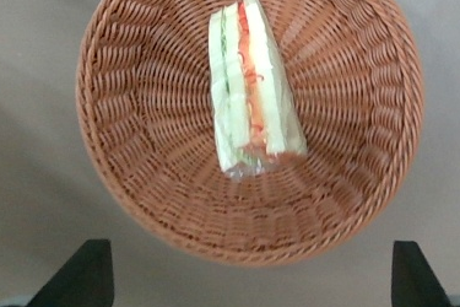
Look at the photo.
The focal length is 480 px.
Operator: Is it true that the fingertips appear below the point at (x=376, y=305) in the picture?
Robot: No.
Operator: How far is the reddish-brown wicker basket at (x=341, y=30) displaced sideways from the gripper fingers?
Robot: 5.8 cm right.
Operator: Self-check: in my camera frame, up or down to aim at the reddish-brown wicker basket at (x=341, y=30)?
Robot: Up.
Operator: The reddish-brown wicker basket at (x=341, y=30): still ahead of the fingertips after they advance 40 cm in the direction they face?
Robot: No.
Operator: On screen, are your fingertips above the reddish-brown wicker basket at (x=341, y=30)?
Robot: No.
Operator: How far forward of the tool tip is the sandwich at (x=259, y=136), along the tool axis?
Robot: 16.8 cm.
